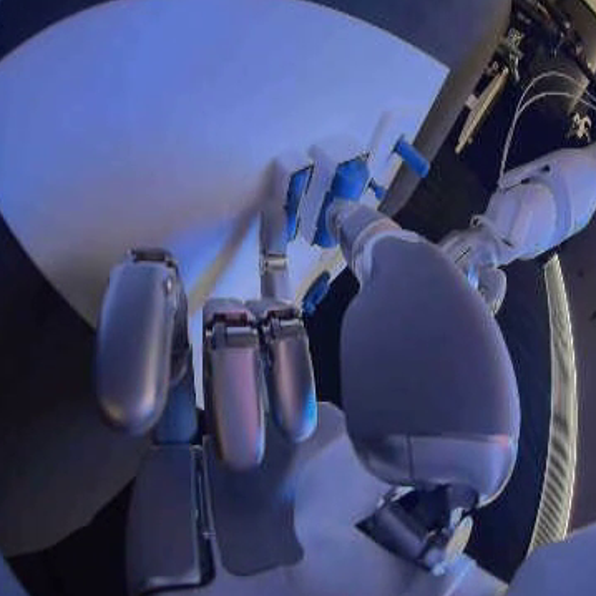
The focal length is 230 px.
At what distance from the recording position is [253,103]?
0.249ft

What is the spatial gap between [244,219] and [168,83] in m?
0.078

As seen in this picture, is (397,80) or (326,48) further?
(397,80)

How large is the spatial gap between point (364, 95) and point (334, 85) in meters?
0.038

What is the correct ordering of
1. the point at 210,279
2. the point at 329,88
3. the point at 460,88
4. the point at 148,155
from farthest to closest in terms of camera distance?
the point at 460,88
the point at 210,279
the point at 329,88
the point at 148,155

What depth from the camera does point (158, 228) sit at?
0.082 metres

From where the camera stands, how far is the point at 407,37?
100mm

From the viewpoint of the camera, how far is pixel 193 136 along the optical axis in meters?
0.068

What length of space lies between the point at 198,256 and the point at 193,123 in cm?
6.1

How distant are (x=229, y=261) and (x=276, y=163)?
0.059 m

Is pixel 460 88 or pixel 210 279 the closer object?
pixel 210 279

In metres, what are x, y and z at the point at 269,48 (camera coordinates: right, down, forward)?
(-0.012, -0.074, 0.062)

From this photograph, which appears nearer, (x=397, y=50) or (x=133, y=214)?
(x=133, y=214)

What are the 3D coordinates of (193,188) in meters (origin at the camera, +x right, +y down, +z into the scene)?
(-0.045, -0.036, 0.084)

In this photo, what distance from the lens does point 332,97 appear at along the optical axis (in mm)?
104

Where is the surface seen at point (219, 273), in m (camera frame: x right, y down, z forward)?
(-0.051, -0.013, 0.140)

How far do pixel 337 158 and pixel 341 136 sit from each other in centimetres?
2.6

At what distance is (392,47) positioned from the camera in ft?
0.327

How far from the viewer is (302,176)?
114 mm

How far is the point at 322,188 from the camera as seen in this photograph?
5.26 inches

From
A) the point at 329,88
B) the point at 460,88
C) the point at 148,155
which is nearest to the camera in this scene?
the point at 148,155

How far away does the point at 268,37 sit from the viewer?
0.058 meters

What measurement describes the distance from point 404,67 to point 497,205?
28.3cm
